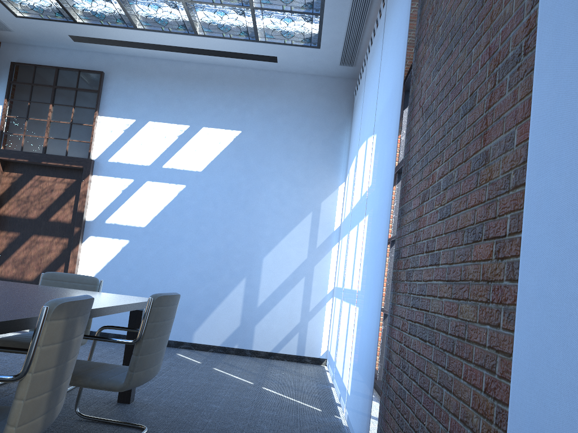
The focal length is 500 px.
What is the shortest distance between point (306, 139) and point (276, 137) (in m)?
0.42

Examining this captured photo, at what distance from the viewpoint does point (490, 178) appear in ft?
5.33

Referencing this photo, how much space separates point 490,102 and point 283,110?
554cm

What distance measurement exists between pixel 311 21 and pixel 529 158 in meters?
5.03

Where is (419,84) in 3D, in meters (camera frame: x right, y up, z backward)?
(0.77, 0.90, -2.95)

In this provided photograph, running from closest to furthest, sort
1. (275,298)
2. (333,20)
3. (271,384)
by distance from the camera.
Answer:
(271,384) → (333,20) → (275,298)

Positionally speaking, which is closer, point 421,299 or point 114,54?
point 421,299

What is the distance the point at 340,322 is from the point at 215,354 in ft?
6.75

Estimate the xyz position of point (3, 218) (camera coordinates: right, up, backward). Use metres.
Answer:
(-4.00, 0.25, -7.02)

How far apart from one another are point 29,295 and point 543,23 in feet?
9.92

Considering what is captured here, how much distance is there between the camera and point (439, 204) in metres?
2.21

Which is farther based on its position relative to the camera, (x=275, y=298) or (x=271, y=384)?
(x=275, y=298)

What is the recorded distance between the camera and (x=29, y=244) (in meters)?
6.98

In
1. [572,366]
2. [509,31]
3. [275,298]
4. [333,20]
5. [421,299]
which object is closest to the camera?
[572,366]

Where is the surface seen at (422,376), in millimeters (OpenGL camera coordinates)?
(579, -610, -2171)

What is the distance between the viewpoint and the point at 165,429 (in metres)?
3.36

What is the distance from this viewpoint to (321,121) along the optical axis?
7013 mm

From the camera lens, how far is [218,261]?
6.87 meters

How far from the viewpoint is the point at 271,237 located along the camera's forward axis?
6883mm

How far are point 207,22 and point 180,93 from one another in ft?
4.50

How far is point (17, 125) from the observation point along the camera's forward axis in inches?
277

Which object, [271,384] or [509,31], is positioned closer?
[509,31]

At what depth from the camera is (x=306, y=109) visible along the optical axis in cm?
703
